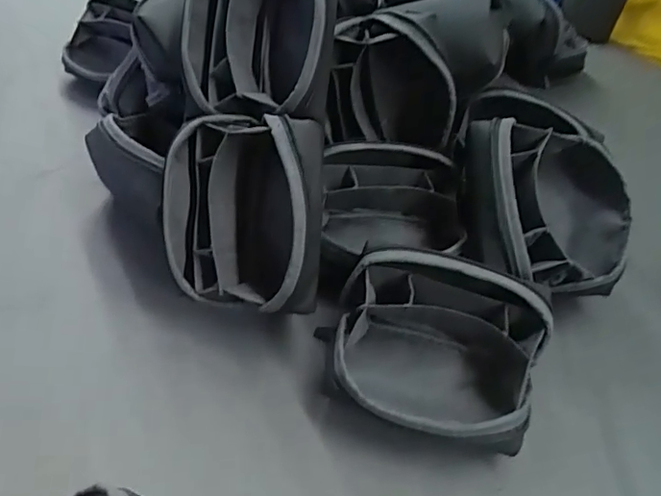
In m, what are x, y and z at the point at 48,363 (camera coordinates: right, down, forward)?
(-0.267, 0.110, 0.511)

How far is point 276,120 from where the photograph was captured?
45.2cm

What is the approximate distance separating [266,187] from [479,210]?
20.4 centimetres

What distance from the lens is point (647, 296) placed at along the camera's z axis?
0.582 m

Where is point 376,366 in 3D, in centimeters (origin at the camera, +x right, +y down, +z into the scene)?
(3.9, 10.2, 46.6)

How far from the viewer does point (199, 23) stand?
1.694 ft

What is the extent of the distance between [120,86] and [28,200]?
0.567 feet

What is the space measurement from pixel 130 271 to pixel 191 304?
0.099 metres

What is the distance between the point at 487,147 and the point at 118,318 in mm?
395

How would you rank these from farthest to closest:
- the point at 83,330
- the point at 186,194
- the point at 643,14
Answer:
1. the point at 643,14
2. the point at 83,330
3. the point at 186,194

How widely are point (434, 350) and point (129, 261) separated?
1.083ft

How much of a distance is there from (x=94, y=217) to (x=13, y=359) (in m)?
0.185

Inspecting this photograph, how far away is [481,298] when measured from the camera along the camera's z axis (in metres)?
0.446

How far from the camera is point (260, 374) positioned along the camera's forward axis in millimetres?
471

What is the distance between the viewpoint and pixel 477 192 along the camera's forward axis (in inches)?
20.77

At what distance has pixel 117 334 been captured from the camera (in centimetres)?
52.8

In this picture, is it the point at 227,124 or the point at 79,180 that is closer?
the point at 227,124

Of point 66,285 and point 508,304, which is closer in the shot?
point 508,304

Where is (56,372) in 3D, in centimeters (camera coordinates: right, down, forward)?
(-25.5, 11.6, 50.3)

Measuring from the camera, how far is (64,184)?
663 millimetres

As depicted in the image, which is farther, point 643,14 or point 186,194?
point 643,14

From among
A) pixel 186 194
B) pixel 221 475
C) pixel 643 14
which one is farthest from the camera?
pixel 643 14

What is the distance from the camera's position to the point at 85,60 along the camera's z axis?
90.2 cm
